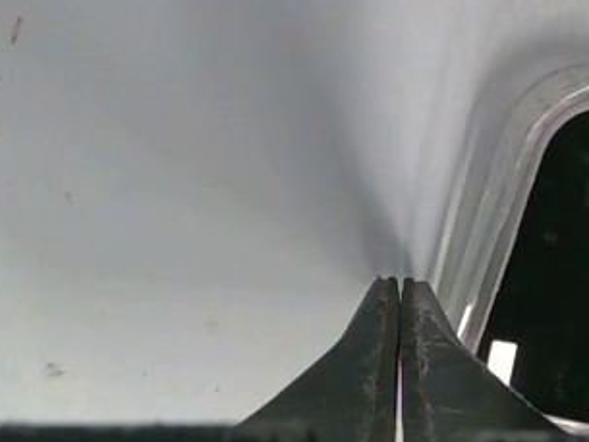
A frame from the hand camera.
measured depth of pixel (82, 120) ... 142 mm
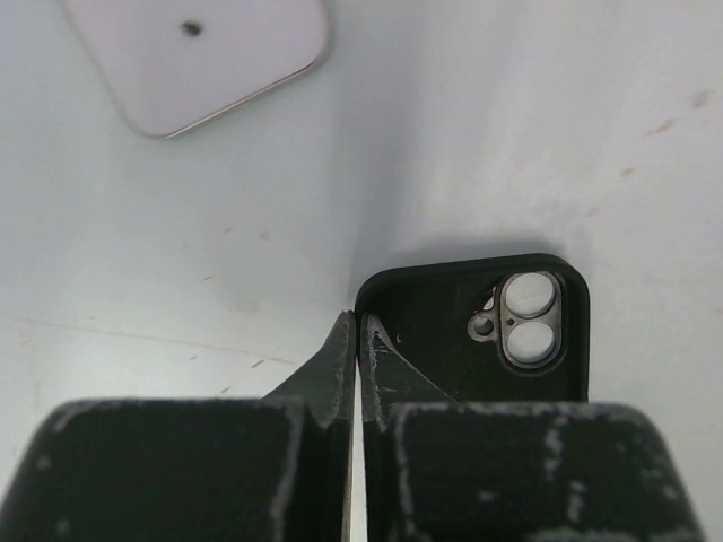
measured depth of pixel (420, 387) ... 86 mm
